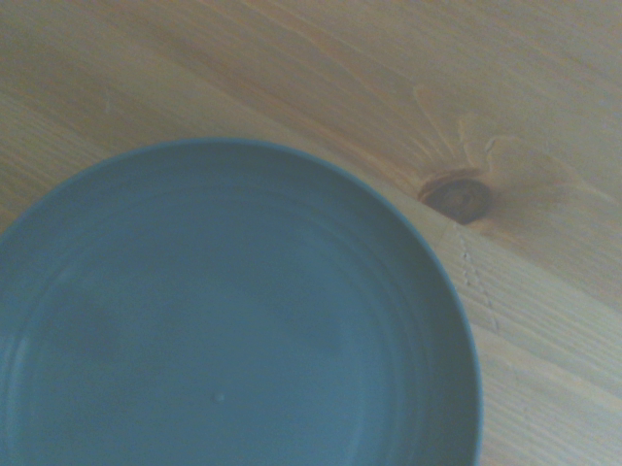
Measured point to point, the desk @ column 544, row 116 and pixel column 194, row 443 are 20 cm apart.
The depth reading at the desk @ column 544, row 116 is 26 cm.
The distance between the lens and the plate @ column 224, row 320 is 23 cm.
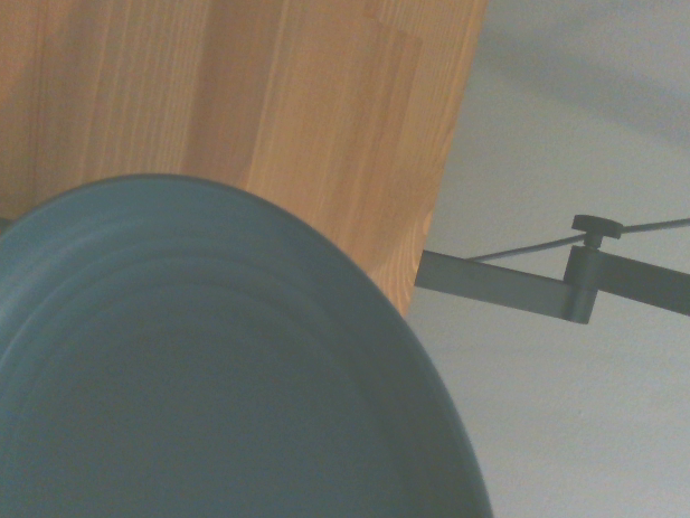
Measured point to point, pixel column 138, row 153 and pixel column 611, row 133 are 52 cm apart.
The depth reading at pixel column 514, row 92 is 74 cm.
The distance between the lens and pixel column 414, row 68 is 37 cm.
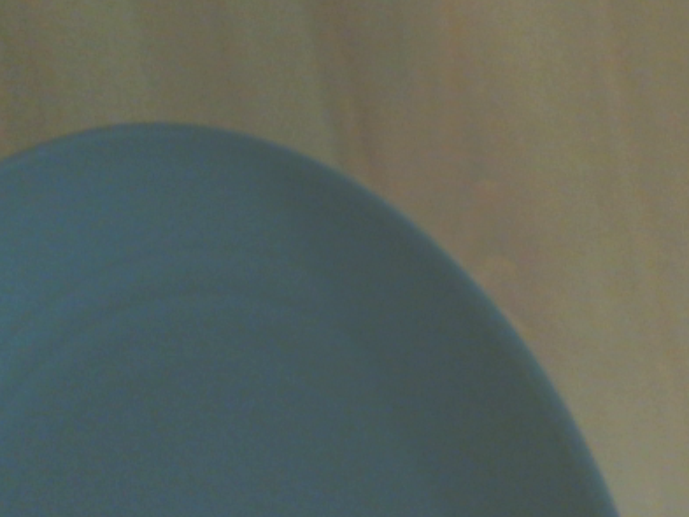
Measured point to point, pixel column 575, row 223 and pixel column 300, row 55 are 9 cm apart.
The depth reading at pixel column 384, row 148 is 30 cm.
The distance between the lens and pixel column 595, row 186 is 31 cm.
